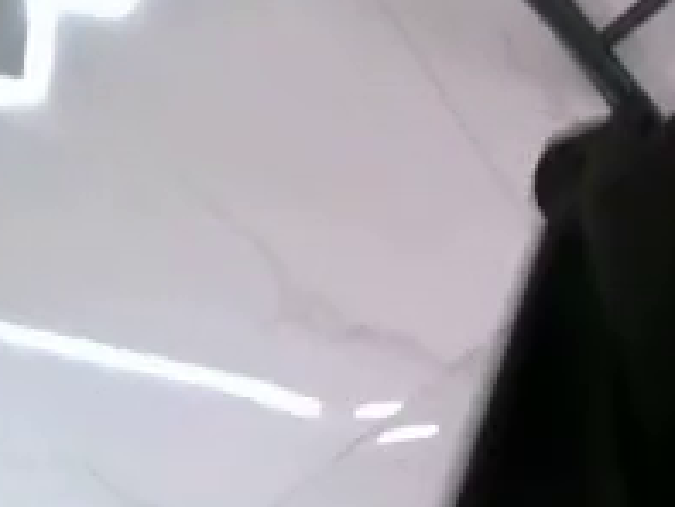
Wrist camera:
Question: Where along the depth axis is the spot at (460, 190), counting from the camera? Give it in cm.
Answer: 116 centimeters

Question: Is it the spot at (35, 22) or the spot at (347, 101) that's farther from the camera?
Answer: the spot at (35, 22)

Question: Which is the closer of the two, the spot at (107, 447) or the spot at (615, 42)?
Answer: the spot at (615, 42)

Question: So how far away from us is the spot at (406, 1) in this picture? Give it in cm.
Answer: 125 centimeters

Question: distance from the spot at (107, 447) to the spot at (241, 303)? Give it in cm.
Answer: 22 centimeters

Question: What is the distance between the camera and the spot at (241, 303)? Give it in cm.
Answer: 126 centimeters

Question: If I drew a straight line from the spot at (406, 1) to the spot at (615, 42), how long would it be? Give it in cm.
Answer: 26 centimeters

